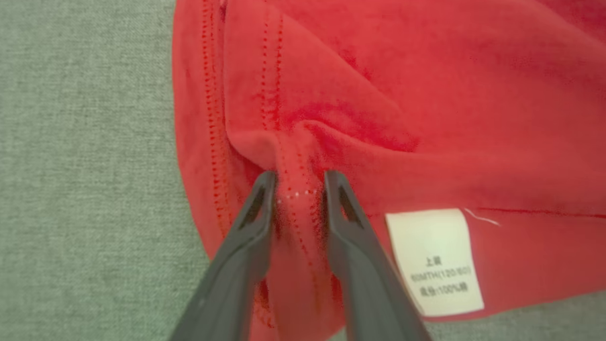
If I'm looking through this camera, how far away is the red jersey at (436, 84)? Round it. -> 0.13m.
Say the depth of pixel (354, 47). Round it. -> 0.13m.
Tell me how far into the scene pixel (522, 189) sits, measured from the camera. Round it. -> 0.13m.
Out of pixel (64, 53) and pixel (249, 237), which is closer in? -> Pixel (249, 237).
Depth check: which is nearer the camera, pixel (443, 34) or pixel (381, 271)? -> Pixel (381, 271).
